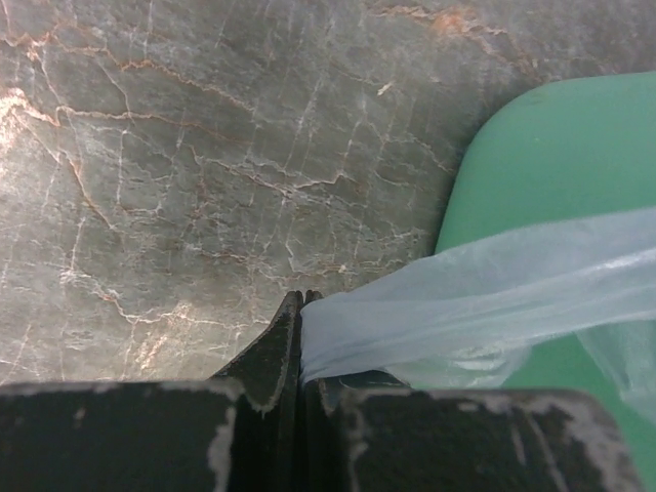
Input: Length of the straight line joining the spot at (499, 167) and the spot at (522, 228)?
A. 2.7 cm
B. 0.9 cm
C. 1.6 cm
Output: A.
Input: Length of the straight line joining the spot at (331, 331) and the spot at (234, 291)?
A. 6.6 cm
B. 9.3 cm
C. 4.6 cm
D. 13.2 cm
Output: A.
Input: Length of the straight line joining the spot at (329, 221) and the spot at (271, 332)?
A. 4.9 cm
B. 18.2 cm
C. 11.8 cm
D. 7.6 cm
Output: D.
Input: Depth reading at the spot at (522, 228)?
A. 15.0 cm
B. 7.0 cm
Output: A.
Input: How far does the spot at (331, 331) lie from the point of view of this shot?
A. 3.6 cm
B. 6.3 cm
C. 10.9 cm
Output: C.
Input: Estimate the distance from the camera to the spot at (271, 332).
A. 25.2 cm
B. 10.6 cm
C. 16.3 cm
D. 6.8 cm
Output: B.
